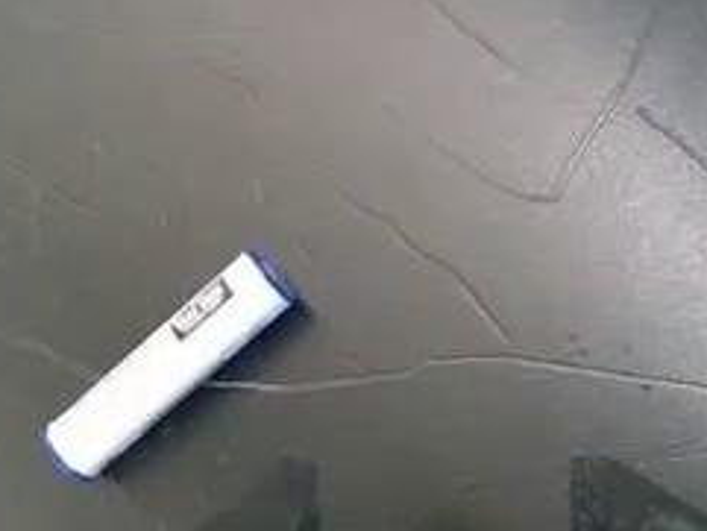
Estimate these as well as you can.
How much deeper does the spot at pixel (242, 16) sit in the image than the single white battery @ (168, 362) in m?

0.025 meters

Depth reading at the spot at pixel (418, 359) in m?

0.138 meters

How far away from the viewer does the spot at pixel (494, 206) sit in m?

0.141 meters

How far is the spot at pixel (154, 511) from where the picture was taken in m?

0.144 meters

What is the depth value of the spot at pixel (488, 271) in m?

0.138 meters

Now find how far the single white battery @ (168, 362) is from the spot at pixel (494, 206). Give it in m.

0.053 meters

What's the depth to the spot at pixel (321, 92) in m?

0.155 meters

